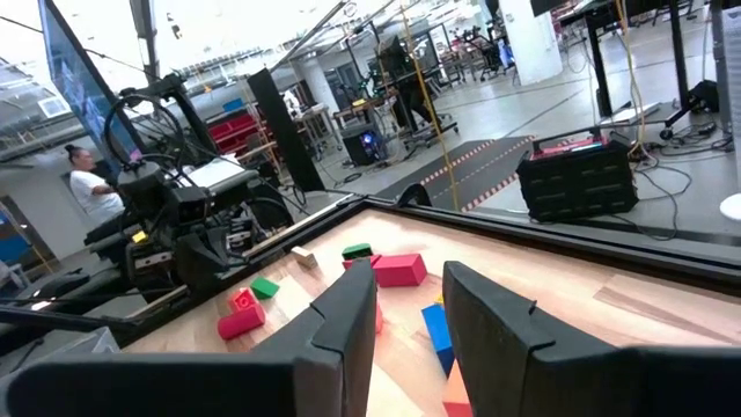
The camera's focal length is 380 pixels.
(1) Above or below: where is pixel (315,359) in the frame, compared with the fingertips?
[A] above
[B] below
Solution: [B]
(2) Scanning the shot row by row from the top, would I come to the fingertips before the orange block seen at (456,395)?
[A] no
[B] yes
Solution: [B]
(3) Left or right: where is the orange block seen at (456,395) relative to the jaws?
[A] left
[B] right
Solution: [B]
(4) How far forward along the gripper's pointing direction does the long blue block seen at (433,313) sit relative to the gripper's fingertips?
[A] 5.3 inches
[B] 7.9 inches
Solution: [B]
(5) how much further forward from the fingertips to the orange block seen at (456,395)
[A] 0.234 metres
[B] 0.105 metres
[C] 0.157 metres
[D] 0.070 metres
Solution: [B]
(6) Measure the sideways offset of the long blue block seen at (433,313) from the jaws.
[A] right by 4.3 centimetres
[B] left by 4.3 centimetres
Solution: [A]
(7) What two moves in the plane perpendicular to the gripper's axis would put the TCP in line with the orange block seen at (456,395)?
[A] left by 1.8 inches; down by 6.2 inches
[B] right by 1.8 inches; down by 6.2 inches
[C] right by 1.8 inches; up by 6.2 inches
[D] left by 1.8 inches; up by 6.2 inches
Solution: [B]
